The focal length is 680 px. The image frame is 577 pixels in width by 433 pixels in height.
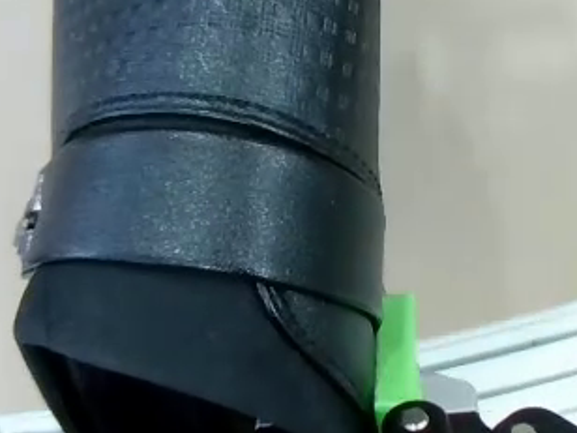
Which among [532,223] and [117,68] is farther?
[532,223]

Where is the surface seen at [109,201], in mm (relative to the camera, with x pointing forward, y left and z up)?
(105, 28, 2)

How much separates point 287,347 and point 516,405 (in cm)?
40.3

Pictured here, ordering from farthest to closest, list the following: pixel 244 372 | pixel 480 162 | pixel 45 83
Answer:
pixel 45 83
pixel 480 162
pixel 244 372

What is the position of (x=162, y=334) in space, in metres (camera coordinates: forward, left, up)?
(0.100, 0.019, -0.018)

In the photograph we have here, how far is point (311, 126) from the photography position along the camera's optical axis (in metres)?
0.111

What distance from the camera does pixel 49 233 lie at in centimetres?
10.9

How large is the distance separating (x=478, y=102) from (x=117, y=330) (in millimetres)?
221

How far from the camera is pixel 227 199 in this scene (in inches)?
4.10

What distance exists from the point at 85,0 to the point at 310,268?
64mm

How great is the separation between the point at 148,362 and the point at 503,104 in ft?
0.737

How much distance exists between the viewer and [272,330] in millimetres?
103

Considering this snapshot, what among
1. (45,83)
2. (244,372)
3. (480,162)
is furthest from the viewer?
(45,83)

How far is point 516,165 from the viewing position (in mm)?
286

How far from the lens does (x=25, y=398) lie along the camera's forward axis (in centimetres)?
36.4

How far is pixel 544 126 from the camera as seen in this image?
279mm

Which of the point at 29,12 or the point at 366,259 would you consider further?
the point at 29,12

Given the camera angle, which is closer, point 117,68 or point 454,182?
point 117,68

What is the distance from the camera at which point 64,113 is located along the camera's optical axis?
119mm

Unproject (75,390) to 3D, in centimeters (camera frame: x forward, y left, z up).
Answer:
(12.0, 3.9, -3.2)

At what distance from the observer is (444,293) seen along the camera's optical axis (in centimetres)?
30.5

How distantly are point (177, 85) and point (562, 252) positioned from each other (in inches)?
9.23
